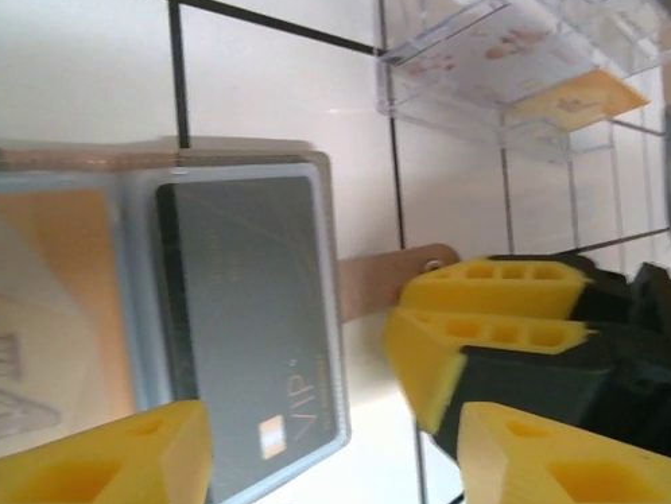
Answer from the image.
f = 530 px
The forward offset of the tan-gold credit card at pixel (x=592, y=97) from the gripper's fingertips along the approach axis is 221 millimetres.
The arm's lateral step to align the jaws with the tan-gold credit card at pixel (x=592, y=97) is 140 millimetres right.
